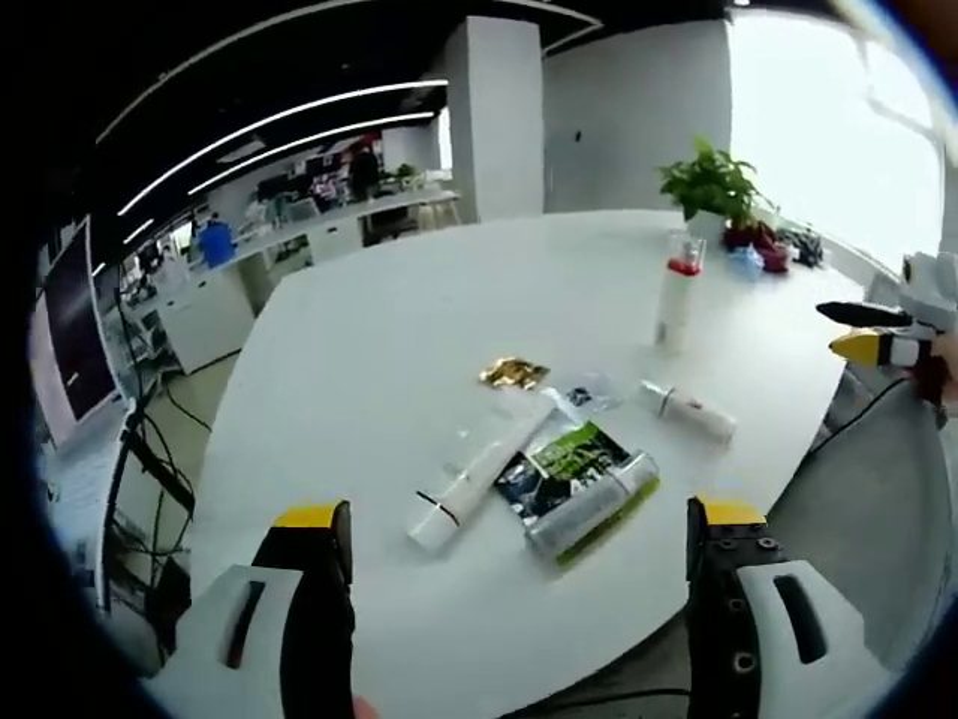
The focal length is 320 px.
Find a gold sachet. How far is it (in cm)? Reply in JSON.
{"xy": [515, 370], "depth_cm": 39.2}
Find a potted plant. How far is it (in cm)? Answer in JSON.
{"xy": [717, 187], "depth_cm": 68.1}
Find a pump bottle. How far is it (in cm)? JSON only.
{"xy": [677, 304], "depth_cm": 35.5}
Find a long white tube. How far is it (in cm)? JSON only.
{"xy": [478, 480], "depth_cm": 24.6}
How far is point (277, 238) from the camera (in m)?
1.854
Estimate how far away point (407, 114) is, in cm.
392.6
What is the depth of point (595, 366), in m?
0.391
